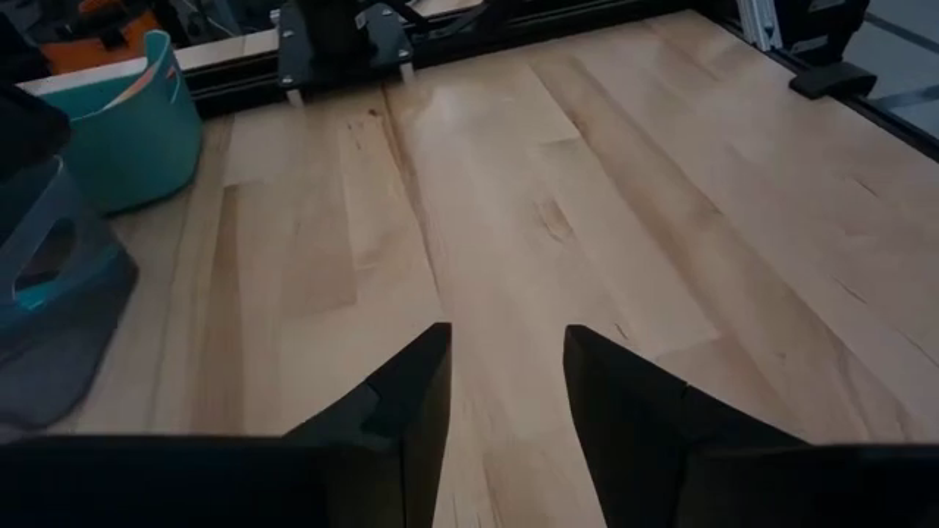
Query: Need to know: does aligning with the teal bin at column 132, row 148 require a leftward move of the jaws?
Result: Yes.
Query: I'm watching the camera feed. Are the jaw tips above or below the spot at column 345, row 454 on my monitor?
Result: Above.
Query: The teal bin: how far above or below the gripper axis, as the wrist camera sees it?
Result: Up: 2.2cm.
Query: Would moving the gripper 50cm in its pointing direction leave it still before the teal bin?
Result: No.
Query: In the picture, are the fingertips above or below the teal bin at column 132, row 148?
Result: Below.
